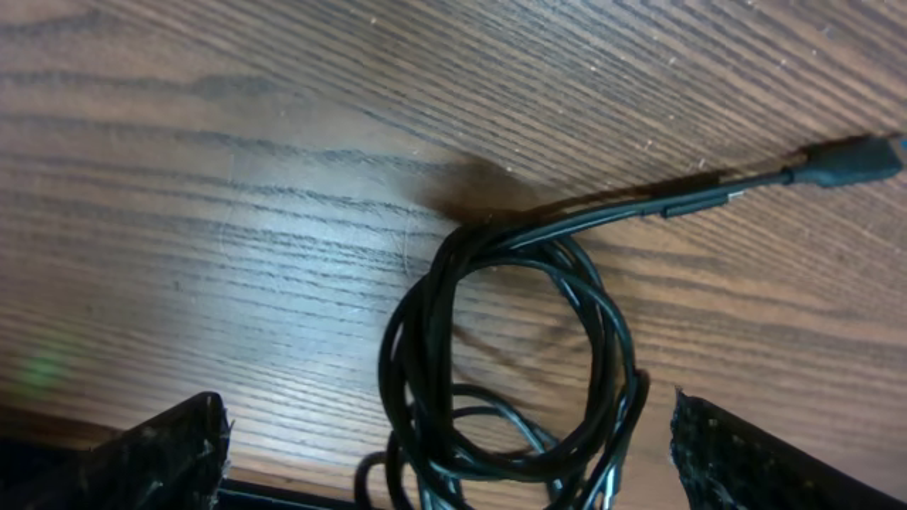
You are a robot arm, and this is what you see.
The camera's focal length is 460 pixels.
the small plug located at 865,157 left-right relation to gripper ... right
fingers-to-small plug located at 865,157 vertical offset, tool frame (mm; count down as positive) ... -33
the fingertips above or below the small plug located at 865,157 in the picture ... below
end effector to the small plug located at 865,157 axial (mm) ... 87
